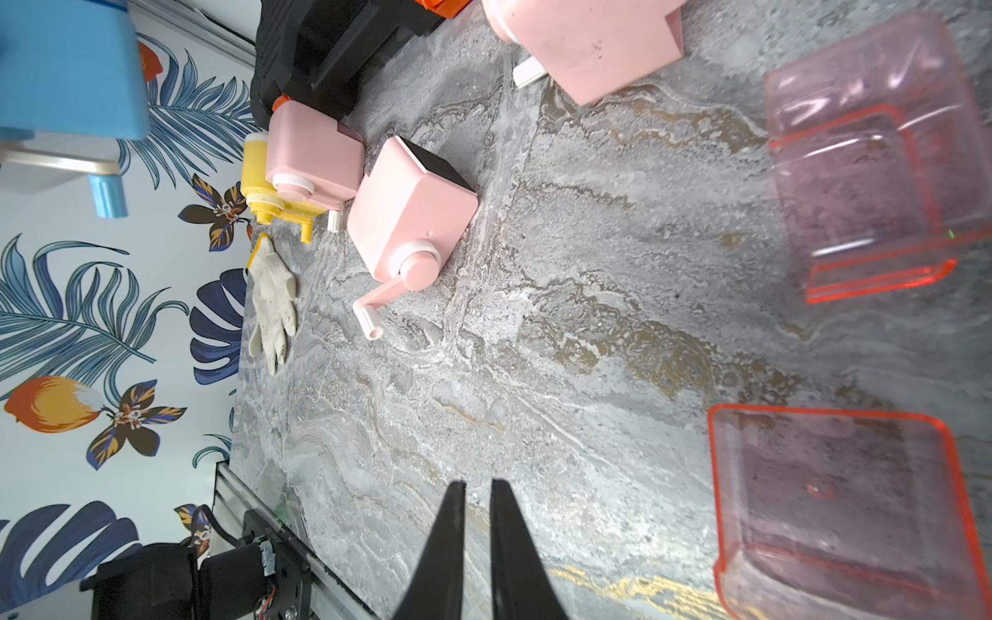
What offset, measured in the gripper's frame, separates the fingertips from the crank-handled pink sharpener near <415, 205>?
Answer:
1.7 inches left, 1.7 inches up, 6.2 inches forward
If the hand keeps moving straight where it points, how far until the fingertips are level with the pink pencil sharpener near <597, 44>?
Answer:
approx. 4.6 inches
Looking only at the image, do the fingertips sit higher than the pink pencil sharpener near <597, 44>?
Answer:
no
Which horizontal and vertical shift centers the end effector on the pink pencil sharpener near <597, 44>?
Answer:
1.9 inches right, 4.5 inches up
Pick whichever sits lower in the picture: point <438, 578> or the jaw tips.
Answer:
point <438, 578>
